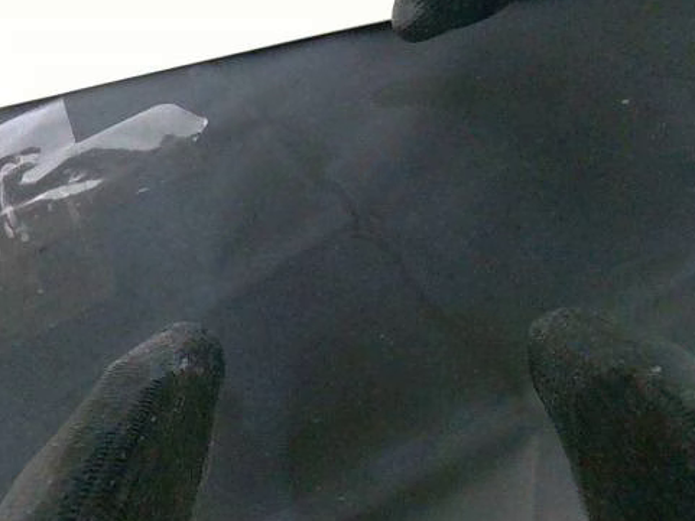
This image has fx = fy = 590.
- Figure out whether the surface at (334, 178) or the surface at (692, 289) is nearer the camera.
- The surface at (692, 289) is nearer the lens.
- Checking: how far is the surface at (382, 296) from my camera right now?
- Somewhere near 0.166 m.
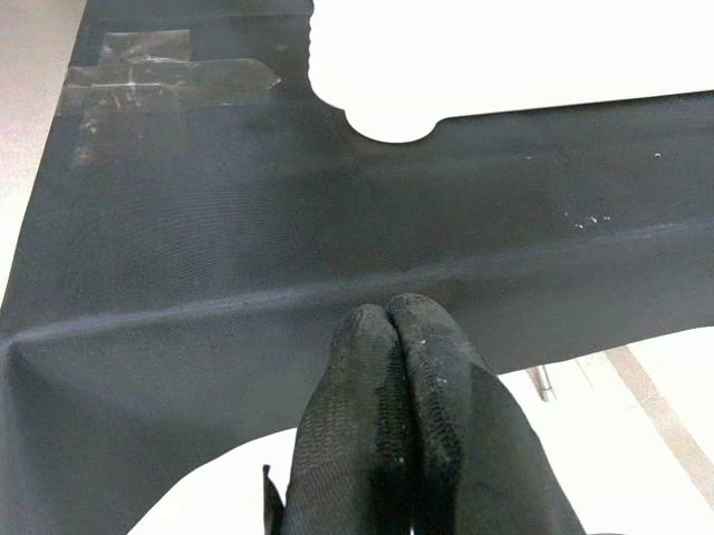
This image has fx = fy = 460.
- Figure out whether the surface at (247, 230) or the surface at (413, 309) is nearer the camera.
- The surface at (413, 309) is nearer the lens.
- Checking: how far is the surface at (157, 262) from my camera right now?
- Somewhere near 0.199 m.
